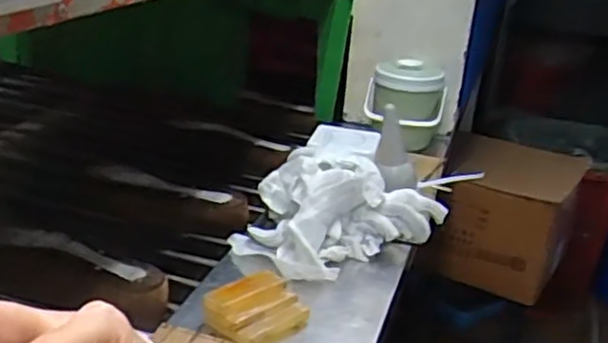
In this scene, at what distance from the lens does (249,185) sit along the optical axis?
1316mm

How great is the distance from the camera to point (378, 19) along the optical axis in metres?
1.55

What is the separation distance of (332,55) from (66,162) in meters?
0.64

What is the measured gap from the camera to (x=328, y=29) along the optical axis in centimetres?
151.9

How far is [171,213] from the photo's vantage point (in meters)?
1.09

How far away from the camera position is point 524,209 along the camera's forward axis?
1.56 meters

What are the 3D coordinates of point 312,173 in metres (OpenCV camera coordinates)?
(0.012, 0.003, 0.957)

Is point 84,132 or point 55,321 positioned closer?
point 55,321

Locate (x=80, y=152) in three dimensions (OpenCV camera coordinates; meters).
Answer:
(-0.458, -0.039, 1.373)

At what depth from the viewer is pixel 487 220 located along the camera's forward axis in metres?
1.61

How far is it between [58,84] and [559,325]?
5.910 ft

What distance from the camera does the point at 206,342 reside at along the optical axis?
74.9 cm

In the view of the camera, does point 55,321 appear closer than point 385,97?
Yes

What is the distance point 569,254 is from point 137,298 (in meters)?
1.79

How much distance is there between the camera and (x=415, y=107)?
140.5 cm

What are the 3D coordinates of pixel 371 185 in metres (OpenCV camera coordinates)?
(0.097, 0.021, 0.971)

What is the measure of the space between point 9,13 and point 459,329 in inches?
80.17

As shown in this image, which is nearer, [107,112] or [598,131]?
[107,112]

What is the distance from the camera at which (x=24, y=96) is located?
1.65 metres

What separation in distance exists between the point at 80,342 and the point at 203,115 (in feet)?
4.43

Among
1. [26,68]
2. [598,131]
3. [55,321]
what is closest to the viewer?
[55,321]

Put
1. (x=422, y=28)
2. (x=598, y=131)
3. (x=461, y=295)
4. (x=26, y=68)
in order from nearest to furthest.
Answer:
1. (x=422, y=28)
2. (x=26, y=68)
3. (x=461, y=295)
4. (x=598, y=131)

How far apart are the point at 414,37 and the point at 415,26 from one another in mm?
27
